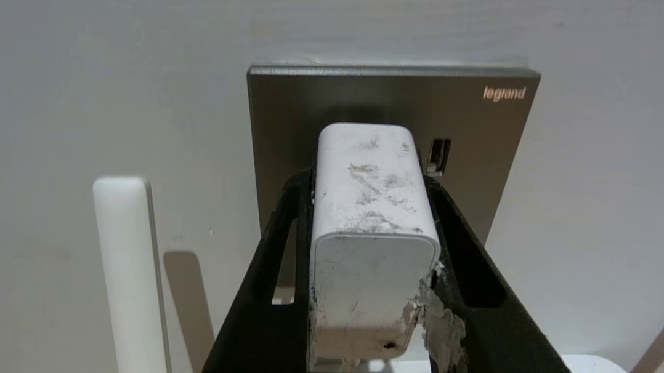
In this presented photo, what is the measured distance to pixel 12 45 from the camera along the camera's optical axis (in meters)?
0.113

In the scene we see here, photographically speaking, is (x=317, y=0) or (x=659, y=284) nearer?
(x=317, y=0)

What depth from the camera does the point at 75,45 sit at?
0.375ft

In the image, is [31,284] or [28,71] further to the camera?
[31,284]

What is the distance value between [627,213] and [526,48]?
0.281 ft

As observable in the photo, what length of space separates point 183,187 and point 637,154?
0.533ft

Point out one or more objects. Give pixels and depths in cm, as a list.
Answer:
- grey wall socket (488, 135): 12.7 cm
- white adapter (373, 221): 9.5 cm

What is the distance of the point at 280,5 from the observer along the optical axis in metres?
0.113

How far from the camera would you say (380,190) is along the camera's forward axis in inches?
4.02

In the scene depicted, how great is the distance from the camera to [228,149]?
0.437ft

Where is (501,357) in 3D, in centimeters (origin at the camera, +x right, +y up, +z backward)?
(3.1, -3.1, -7.1)

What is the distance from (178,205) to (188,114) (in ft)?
0.116

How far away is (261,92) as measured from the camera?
0.114 meters

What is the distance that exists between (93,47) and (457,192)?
122mm

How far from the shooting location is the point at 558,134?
13.8cm

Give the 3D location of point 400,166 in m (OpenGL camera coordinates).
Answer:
(0.018, 0.005, -0.109)

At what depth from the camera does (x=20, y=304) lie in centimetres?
16.1
